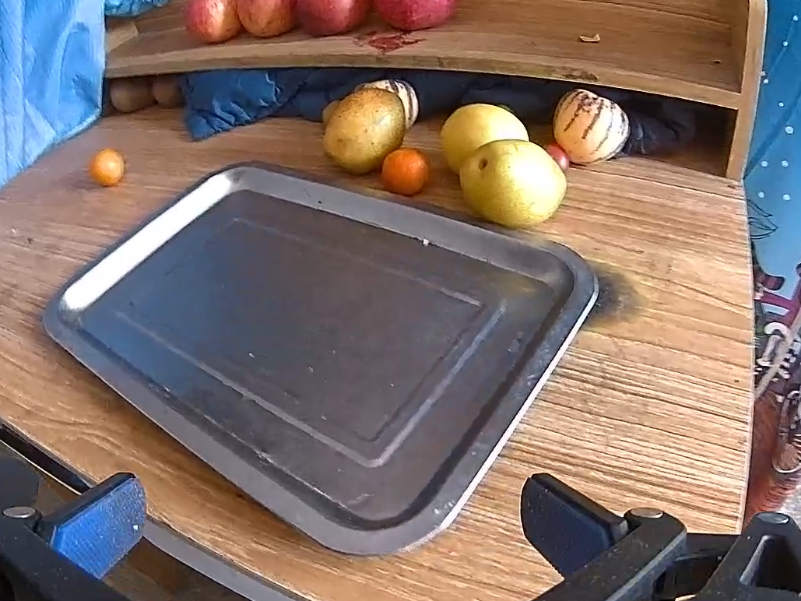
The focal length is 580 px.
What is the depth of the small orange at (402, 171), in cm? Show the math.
True span ≈ 3.2 cm
Edges: (381, 168), (428, 175)
Span in pixels = √((428 - 381)² + (175 - 168)²) = 48 px
Distance from the camera = focal length · true span / span in pixels = 580 · 3.2 / 48 = 38.7 cm
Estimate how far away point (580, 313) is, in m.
0.26
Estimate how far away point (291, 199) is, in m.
0.41
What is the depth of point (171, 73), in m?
0.57
